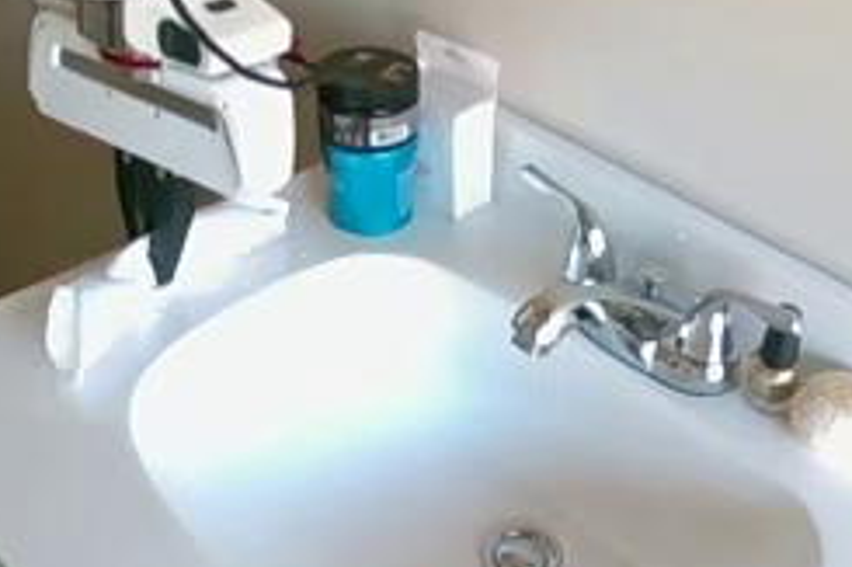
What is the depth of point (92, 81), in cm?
84.4
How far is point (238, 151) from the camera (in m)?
0.779
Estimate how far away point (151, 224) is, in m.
0.870
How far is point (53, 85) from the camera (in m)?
0.869
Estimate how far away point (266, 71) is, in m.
0.787
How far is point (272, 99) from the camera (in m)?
0.785
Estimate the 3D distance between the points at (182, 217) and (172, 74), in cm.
11.8
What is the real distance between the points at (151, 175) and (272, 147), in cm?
10.4
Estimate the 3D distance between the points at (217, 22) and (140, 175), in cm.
14.1
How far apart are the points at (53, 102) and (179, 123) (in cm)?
11.8
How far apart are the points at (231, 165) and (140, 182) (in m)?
0.100
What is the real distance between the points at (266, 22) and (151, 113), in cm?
9.6
